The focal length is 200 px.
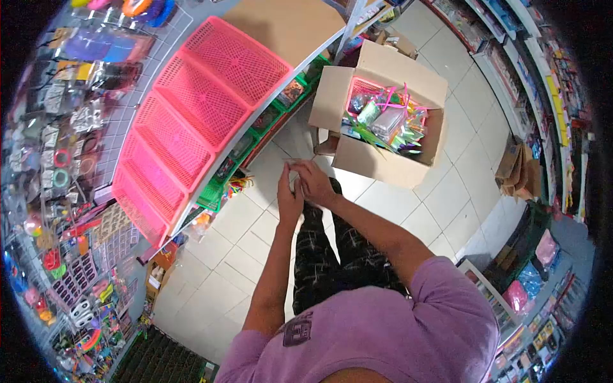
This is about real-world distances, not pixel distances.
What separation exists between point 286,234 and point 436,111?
656 millimetres

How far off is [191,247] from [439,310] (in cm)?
166.8

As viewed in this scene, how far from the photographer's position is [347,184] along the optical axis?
1246 mm

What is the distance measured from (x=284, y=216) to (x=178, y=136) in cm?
37.3

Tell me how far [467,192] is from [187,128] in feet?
6.295

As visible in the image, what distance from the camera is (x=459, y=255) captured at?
1.467 meters

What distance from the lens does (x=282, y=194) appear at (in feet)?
1.626

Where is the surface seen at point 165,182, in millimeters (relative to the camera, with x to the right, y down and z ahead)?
(-413, -37, 501)

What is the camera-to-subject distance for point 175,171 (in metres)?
0.461

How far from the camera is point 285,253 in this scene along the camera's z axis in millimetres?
466

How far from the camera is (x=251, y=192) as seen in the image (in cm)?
135.0

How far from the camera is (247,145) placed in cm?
72.7

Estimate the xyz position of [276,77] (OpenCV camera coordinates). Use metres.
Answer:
(-0.057, -0.279, 0.407)

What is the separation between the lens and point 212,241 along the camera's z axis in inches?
55.38

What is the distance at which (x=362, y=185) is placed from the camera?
1.226 metres

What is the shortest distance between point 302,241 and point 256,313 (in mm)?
433

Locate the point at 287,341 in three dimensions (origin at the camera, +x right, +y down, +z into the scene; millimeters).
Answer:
(-18, 214, 229)

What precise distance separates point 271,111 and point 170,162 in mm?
410
